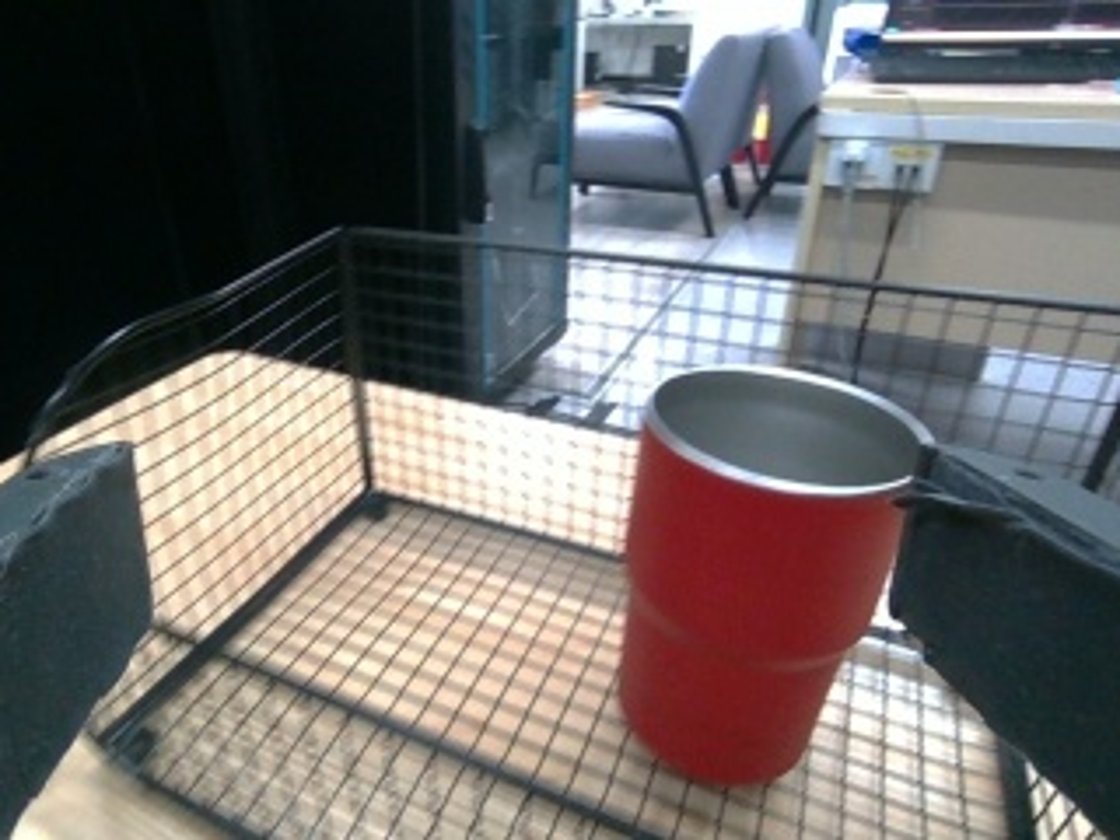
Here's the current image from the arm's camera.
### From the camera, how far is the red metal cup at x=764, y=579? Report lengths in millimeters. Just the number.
212

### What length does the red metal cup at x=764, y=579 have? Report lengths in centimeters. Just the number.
14.5

